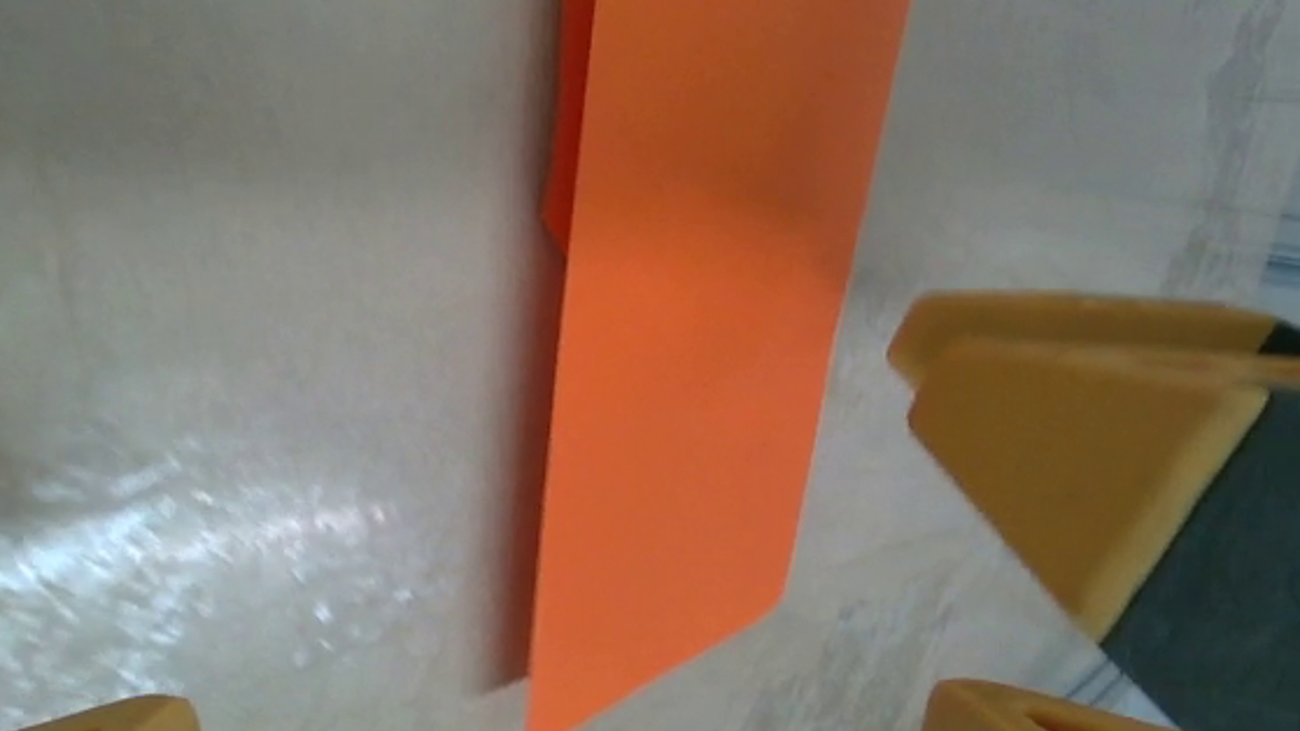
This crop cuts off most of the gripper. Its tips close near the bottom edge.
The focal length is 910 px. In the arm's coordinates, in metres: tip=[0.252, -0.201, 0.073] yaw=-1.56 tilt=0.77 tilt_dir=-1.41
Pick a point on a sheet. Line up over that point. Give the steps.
Sheet: at (709, 308)
Where the gripper would land: (277, 525)
Error right in the picture ≈ 0.095 m
Error up in the picture ≈ 0.017 m
Picture right, in the arm's axes = (cos(yaw), sin(yaw)) = (cos(-1.56), sin(-1.56)) = (0.011, -1.000)
Picture up, in the arm's axes = (-sin(yaw), cos(yaw)) = (1.000, 0.011)
Move = error right × picture right + error up × picture up = 0.095 × (0.011, -1.000) + 0.017 × (1.000, 0.011) = (0.018, -0.095) m
New position = tip + move = (0.252, -0.201) + (0.018, -0.095) = (0.270, -0.296) m
Length of the move = √(0.018² + (-0.095)²) = 0.097 m
Lined up to begin with (within 0.02 m)? 0.097 ≥ 0.02, so no
